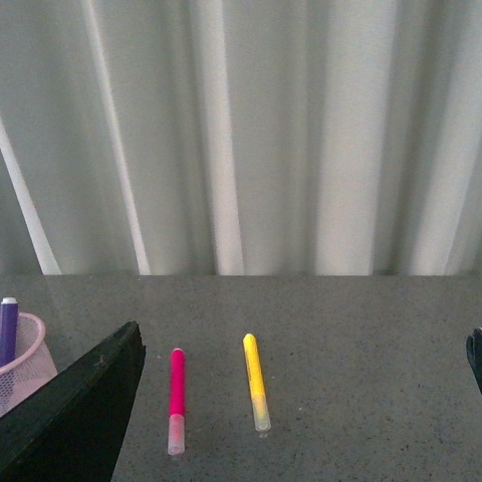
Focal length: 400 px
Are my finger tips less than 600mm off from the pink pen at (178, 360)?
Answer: yes
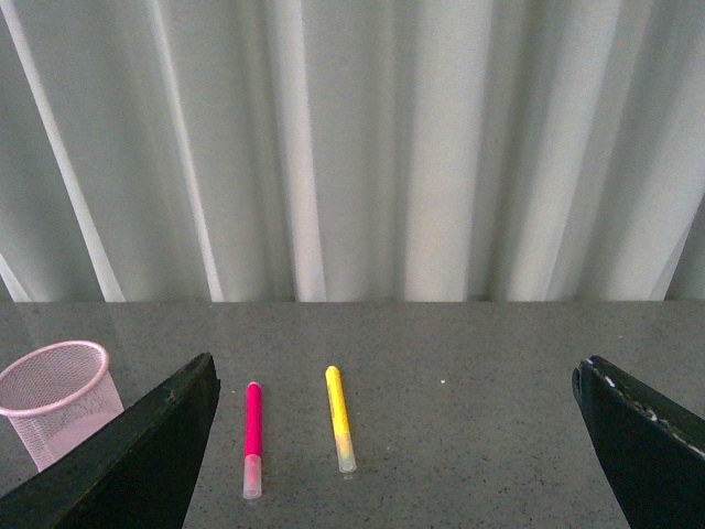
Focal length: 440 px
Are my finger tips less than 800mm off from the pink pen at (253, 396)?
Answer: yes
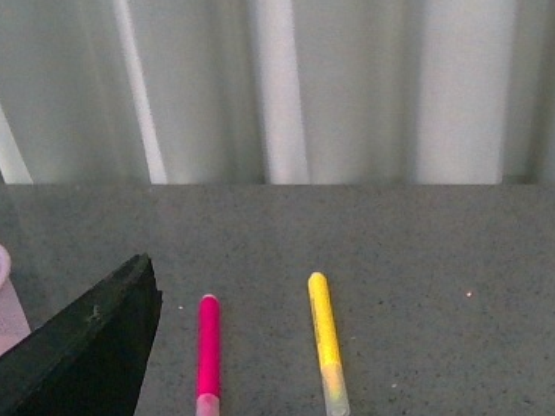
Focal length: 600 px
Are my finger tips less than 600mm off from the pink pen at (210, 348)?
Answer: yes
